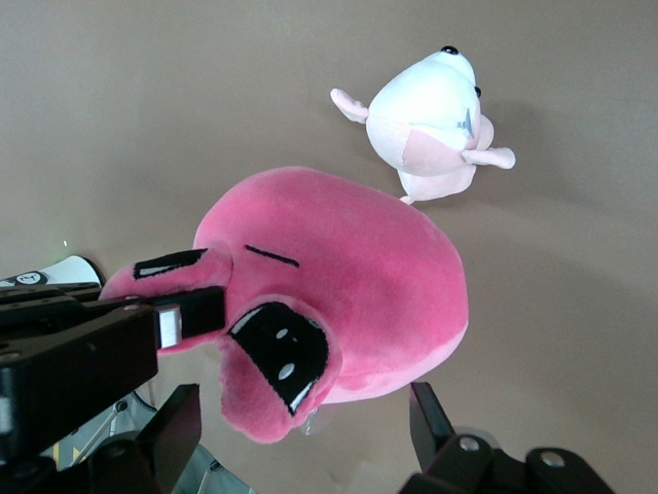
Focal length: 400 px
Quick one: depth of point 147,198?
A) 0.44 m
B) 1.31 m
C) 2.27 m
D) 0.76 m
=> D
Figure out the depth difference between point 592,116 and the closer point 355,255
A) 0.16 m
B) 0.24 m
C) 0.11 m
=> B
Estimate depth: point 81,75.
A) 0.22 m
B) 0.77 m
C) 0.41 m
D) 0.12 m
=> B
